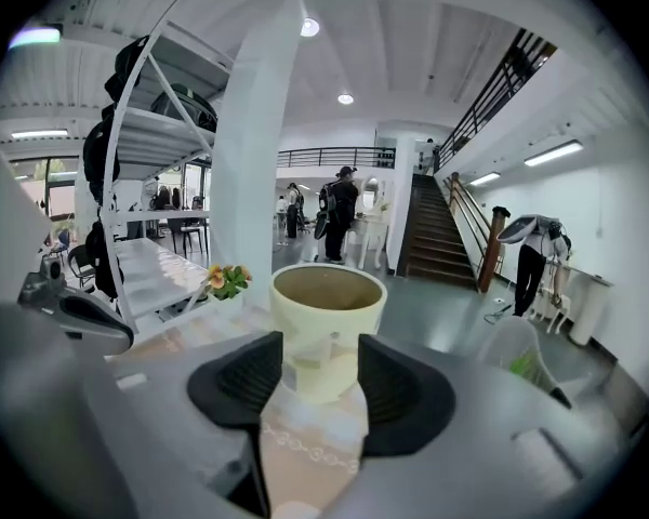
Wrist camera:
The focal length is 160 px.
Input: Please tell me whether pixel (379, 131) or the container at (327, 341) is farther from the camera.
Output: Pixel (379, 131).
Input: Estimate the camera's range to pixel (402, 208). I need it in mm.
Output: 2232 mm.
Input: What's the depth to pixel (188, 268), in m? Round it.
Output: 0.97 m.
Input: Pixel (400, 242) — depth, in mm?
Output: 2260 mm.
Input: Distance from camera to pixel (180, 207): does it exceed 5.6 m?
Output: No.
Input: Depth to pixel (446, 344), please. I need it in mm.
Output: 1057 mm.
